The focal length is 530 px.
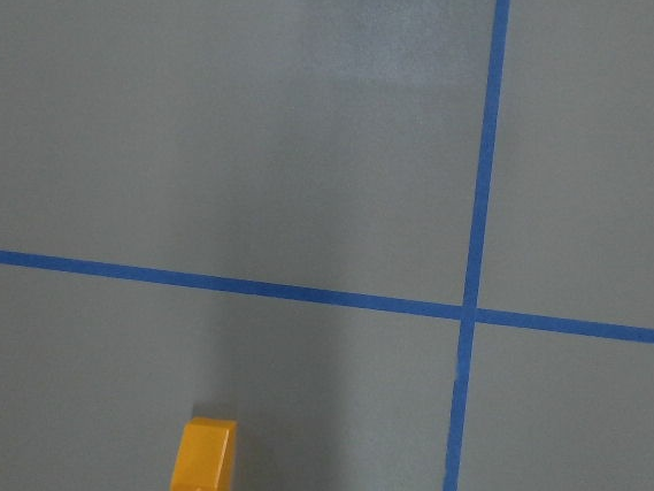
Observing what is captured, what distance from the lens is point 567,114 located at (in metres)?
0.37

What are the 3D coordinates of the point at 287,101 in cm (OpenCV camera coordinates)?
(-2.9, -10.5, 38.7)

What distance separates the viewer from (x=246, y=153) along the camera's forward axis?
1.275 ft

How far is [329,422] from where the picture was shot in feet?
1.24

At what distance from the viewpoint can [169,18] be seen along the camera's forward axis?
1.300ft

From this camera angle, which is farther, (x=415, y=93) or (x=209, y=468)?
(x=415, y=93)

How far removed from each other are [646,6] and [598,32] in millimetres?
39

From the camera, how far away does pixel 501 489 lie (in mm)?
367

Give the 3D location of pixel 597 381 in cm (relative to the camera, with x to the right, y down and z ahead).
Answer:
(18.6, 9.4, 36.3)

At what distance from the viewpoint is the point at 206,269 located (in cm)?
38.8

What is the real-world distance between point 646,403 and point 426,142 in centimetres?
23.5

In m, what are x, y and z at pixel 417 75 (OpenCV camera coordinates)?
(0.066, -0.123, 0.380)

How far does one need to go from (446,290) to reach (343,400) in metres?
0.11

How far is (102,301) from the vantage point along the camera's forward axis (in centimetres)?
39.4

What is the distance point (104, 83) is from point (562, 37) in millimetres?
337

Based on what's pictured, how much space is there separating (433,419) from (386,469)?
4.8 centimetres

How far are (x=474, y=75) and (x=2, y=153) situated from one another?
0.35 m

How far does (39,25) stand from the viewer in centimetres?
40.4

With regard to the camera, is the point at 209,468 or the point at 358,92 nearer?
the point at 209,468

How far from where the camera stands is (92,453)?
0.39 m

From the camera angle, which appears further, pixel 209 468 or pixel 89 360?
pixel 89 360
